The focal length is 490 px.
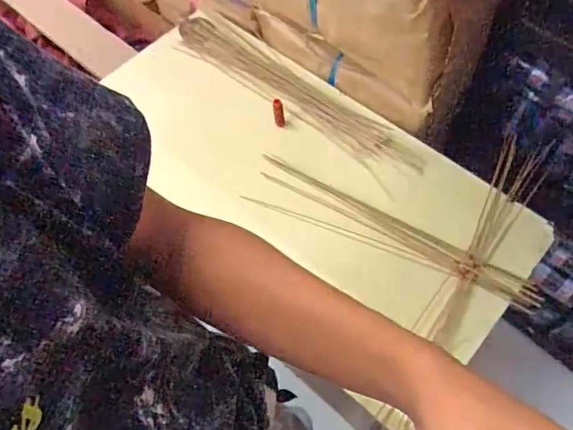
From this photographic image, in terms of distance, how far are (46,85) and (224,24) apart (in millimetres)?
790

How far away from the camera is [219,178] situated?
81.8 cm

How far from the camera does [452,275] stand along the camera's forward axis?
0.709m

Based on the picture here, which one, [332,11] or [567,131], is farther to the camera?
[567,131]

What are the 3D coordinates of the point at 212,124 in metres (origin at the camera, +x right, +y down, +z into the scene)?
(-0.133, -0.161, 0.888)

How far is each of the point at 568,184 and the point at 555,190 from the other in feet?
0.097

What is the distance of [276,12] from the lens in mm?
894

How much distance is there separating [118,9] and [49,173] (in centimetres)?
123.0

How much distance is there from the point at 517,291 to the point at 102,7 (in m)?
1.248

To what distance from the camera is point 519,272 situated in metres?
0.711

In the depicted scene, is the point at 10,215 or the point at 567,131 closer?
the point at 10,215

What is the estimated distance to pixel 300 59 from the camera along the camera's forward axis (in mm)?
927

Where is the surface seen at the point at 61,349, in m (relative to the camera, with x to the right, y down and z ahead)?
(-0.108, 0.065, 0.242)

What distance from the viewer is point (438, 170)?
79.3 cm

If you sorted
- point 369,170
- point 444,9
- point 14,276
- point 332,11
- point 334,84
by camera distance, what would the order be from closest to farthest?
point 14,276
point 444,9
point 332,11
point 369,170
point 334,84

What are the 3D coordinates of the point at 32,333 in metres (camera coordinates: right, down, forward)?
(-0.113, 0.053, 0.226)

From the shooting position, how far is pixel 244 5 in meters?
1.017

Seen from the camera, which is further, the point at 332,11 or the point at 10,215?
the point at 332,11

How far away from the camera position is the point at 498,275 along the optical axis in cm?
69.5

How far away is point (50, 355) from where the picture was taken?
0.235 meters

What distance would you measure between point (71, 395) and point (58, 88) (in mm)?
169

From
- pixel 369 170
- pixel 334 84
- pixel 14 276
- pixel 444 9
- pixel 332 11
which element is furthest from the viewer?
pixel 334 84

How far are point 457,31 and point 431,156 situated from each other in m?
0.196
